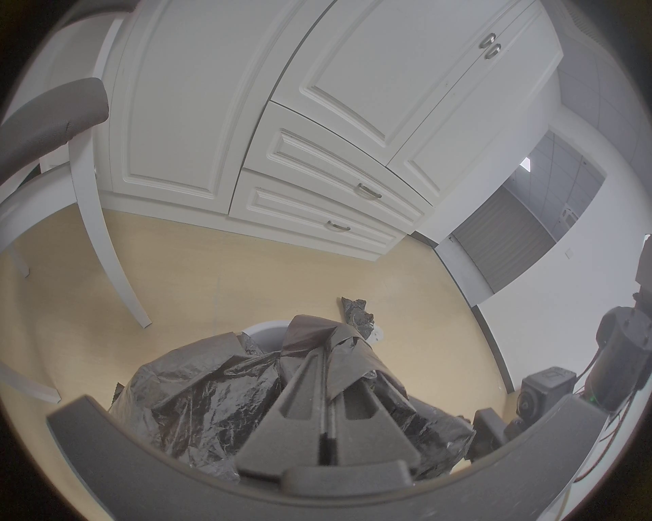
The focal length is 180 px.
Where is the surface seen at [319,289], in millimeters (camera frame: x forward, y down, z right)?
(654, 109, -25)

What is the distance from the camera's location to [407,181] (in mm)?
588

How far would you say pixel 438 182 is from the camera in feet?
2.038

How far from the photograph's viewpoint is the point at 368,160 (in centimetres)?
48.3

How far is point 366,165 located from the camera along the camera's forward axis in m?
0.494

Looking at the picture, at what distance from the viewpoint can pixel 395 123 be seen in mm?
408

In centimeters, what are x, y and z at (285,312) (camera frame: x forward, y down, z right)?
(52.0, 16.0, -12.4)

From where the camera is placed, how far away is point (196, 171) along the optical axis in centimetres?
37.7

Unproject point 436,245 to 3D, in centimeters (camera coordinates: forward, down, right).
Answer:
(222.2, -21.7, 156.4)

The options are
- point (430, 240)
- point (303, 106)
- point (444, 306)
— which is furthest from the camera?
point (430, 240)

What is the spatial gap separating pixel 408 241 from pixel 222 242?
1673mm

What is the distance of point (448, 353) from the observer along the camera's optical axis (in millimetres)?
860

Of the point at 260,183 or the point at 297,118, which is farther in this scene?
the point at 260,183

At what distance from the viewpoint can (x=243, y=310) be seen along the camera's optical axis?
454 mm

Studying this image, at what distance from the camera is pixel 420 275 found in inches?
52.03

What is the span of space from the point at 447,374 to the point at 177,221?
1.411 m

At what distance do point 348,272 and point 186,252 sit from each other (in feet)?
2.146

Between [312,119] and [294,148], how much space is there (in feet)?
0.290

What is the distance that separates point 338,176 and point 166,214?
57.0cm

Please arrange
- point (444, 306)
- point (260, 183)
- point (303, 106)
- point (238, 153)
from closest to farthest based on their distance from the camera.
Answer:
point (303, 106)
point (238, 153)
point (260, 183)
point (444, 306)

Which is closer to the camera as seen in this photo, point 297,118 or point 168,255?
point 297,118

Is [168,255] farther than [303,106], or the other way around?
[168,255]

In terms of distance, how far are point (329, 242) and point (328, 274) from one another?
14.6 centimetres
